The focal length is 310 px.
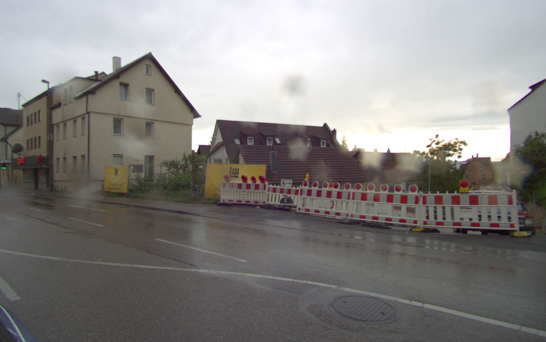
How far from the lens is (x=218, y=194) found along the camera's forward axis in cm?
1543

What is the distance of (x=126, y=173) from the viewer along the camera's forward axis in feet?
65.3

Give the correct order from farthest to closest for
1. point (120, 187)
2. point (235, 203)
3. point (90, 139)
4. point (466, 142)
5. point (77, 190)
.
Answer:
point (466, 142), point (77, 190), point (90, 139), point (120, 187), point (235, 203)

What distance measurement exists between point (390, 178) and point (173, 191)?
40.4 meters

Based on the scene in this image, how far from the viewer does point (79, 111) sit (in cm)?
2424

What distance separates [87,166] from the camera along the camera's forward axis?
23.3 meters

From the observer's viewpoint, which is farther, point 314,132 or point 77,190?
point 314,132

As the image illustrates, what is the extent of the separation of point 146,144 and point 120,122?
9.02 feet

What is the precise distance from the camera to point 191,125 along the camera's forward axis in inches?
1187

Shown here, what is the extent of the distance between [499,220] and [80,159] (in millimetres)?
26600

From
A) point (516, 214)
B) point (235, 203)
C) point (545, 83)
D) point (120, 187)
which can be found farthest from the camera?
point (545, 83)

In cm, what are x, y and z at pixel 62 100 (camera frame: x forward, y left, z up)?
(2683, 1877, 611)

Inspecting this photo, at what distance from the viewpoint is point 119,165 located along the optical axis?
24854mm

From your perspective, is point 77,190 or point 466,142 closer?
point 77,190

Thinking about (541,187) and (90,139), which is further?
(541,187)

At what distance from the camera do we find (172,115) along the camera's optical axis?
93.7 ft

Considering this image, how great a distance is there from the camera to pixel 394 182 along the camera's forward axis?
164ft

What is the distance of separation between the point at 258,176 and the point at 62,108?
888 inches

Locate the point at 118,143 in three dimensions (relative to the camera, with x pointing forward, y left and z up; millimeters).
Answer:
(24571, 12528, 2141)

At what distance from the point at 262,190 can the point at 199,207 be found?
9.81 ft

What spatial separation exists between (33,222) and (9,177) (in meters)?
40.1

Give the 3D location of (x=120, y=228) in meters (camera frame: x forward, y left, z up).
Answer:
(20.04, 10.07, -3.71)

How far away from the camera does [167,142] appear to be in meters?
28.1
